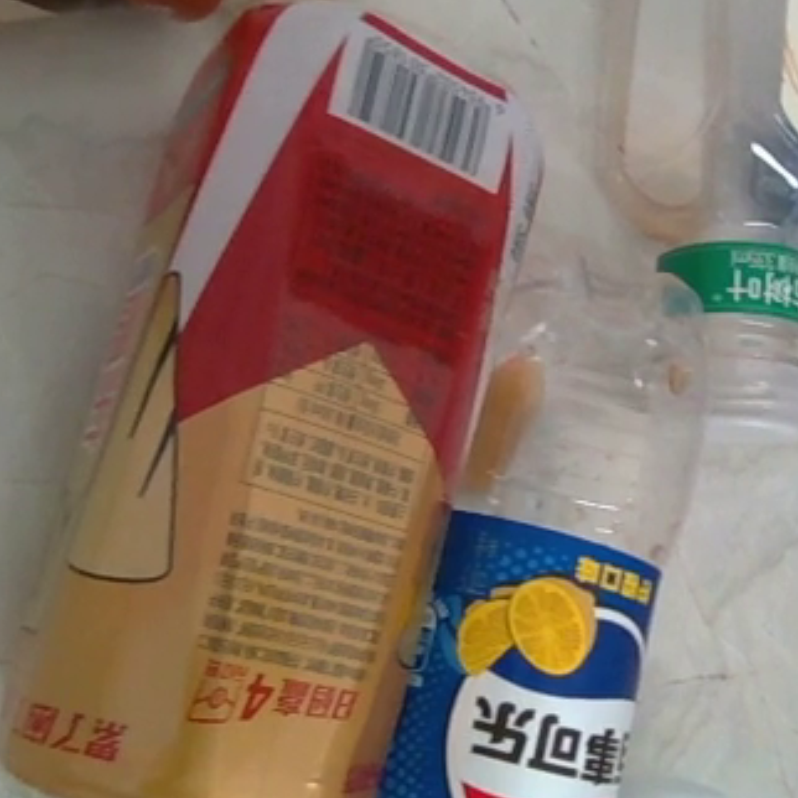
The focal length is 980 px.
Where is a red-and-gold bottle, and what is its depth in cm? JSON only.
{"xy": [296, 449], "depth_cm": 15.3}
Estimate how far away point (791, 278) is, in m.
0.245
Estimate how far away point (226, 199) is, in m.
0.160
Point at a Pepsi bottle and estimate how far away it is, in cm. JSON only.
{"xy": [529, 747], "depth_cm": 17.6}
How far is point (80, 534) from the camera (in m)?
0.154
